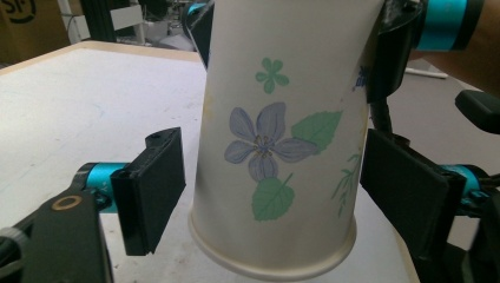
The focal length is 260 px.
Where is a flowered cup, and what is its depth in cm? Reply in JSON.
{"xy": [272, 225], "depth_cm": 8.0}
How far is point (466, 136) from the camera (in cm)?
156.3
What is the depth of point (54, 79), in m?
0.370
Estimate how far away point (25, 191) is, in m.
0.200
